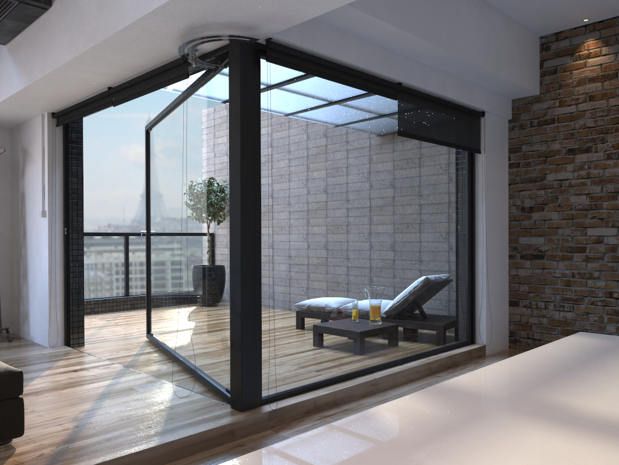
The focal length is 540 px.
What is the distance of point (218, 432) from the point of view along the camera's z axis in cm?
271

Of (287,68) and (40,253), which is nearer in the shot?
(287,68)

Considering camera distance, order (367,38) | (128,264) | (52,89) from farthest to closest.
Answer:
(128,264), (52,89), (367,38)

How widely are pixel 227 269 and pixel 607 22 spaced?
3770 millimetres

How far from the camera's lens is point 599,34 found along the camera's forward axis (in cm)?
448

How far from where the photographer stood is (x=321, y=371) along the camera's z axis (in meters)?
3.43

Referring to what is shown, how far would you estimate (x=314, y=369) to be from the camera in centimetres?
339

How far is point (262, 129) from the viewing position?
10.1 ft

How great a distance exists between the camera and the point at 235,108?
2951 millimetres

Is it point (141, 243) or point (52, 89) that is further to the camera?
point (141, 243)

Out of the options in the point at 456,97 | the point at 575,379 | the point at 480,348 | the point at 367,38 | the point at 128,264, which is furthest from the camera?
the point at 128,264

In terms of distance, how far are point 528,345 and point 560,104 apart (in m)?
2.17

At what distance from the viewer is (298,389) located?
10.7 ft

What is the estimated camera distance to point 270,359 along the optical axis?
313 cm

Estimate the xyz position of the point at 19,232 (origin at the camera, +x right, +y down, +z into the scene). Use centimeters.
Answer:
(-282, -8, 521)

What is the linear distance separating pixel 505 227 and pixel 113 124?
133ft

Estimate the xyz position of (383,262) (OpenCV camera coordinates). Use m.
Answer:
(0.54, 0.16, 3.90)

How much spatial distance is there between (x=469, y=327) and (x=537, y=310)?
660mm

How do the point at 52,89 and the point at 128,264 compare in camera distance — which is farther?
the point at 128,264

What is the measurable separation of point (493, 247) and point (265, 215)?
8.52ft

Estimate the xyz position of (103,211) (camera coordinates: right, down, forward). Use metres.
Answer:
(-15.66, -2.21, 40.66)

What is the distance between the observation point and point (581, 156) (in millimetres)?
4587

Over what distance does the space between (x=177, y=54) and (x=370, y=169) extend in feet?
4.86
